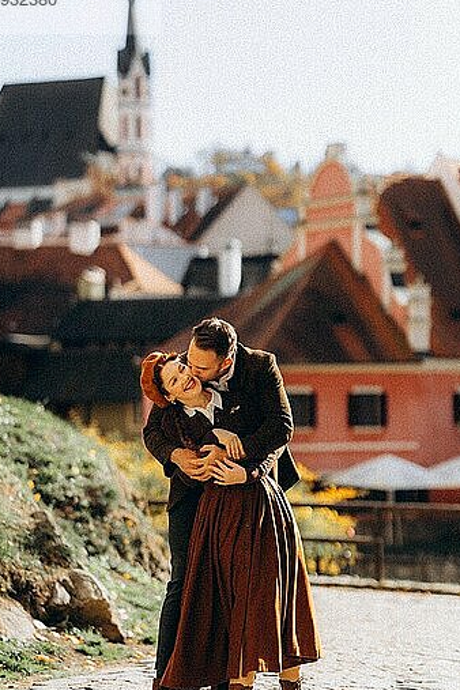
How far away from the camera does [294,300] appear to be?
47625mm

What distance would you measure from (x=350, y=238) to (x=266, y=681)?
132 ft

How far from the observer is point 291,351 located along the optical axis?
46.2m

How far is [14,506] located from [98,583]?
0.88m

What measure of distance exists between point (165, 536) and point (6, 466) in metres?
4.70

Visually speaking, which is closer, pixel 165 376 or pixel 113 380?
pixel 165 376

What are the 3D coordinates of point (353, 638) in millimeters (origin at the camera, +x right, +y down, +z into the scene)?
(832, 1987, 12167)

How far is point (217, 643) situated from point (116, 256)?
64.2 meters

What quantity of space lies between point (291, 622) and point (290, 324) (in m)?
39.0

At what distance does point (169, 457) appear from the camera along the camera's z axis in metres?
8.01

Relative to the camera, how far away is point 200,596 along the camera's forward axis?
7.88m

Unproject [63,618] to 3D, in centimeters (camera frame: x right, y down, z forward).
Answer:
(-100, 163, 1076)

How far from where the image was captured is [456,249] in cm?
4916

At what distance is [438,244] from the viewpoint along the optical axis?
49.1 meters

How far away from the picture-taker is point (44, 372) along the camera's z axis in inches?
2281

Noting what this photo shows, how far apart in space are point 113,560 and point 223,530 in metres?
5.06

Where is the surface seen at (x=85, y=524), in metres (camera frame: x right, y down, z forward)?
(-1.03, 1.28, 12.80)

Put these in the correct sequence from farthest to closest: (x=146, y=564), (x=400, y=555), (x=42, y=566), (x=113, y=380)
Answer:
(x=113, y=380)
(x=400, y=555)
(x=146, y=564)
(x=42, y=566)

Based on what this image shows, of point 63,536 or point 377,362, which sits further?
point 377,362

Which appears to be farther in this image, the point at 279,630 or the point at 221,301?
the point at 221,301

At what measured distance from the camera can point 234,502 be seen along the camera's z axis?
7.88 metres

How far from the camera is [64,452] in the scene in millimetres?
13477

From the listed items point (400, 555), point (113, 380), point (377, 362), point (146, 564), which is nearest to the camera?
point (146, 564)
